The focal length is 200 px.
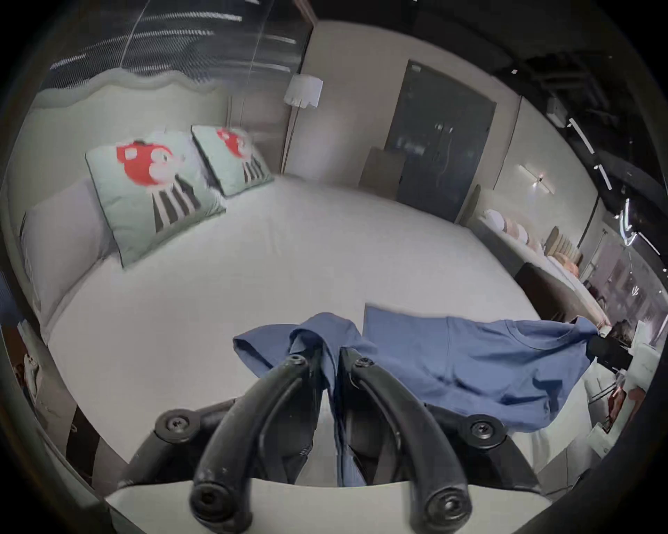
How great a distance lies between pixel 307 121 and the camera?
222.7 centimetres

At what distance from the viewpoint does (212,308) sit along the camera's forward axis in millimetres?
327

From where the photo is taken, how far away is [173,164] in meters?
0.432

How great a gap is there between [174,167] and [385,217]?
92.6cm

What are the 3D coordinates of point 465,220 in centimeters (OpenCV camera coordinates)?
(205.9, -72.1, 262.2)

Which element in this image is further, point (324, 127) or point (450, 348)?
point (324, 127)

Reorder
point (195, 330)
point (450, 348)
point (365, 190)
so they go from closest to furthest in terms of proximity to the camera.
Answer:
1. point (195, 330)
2. point (450, 348)
3. point (365, 190)

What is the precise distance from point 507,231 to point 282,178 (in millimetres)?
2934

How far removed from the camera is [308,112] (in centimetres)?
215.8

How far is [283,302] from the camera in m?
0.384

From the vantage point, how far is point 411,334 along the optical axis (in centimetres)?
35.9

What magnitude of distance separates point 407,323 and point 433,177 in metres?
2.860

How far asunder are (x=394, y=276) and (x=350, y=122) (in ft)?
8.424

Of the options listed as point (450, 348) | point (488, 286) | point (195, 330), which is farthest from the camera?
point (488, 286)

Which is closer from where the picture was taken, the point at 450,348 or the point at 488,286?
the point at 450,348

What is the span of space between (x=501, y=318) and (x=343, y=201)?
0.888 meters

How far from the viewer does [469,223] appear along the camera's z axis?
2536 millimetres

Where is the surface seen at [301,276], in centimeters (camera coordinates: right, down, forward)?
(-7.9, 2.2, 46.1)

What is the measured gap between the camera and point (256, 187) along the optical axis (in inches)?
36.90

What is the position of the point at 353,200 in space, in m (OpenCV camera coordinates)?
(0.105, -0.371, 1.070)

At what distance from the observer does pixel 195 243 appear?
0.465m

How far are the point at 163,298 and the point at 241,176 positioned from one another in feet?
2.318

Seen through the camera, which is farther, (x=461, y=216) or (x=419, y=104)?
(x=461, y=216)
